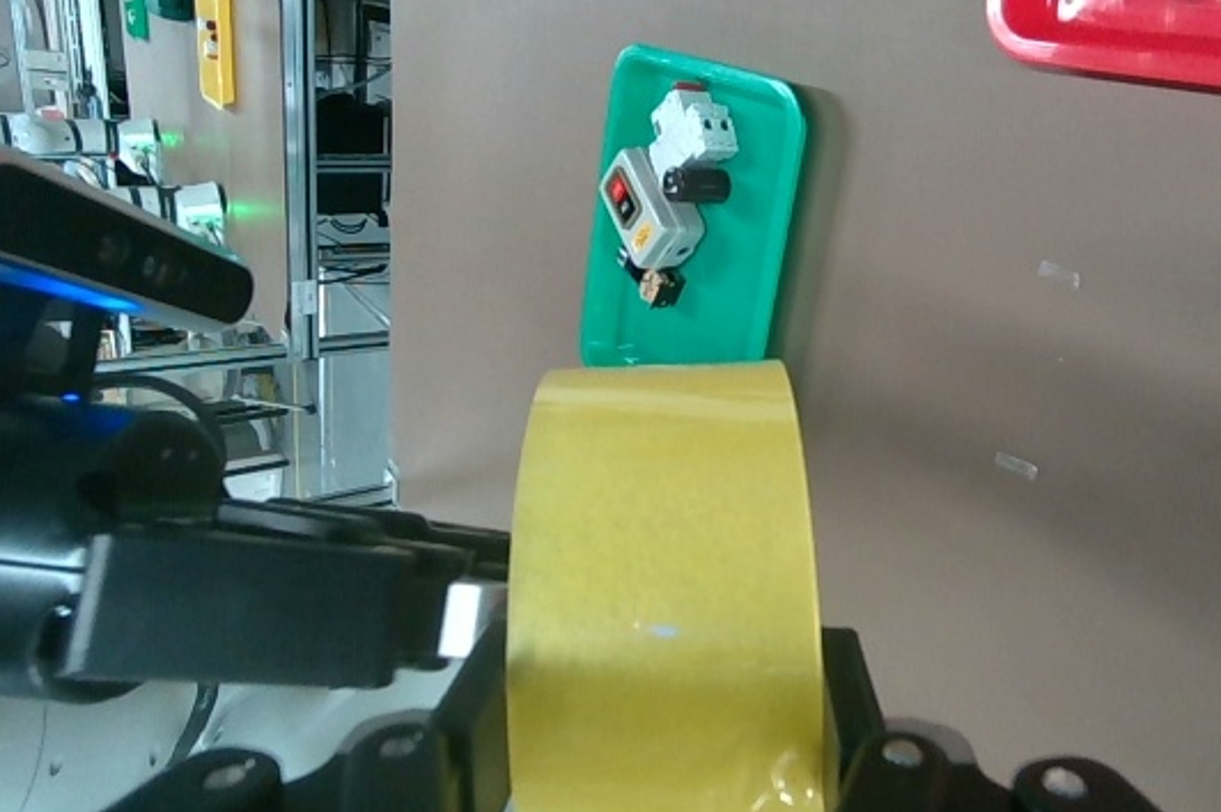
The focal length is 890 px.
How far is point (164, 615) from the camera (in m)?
0.18
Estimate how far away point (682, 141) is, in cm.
74.9
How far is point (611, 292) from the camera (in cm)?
90.9
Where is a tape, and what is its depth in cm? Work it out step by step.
Pixel: (669, 758)
Edges: (510, 638), (817, 627)
Apparent span = sqrt((817 - 510)**2 + (638 - 627)**2) = 307 px
Actual span ~ 5.0 cm
Depth = focal length * actual span / apparent span = 890 * 5.0 / 307 = 14.5 cm
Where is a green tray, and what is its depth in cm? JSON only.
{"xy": [719, 322], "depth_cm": 78.2}
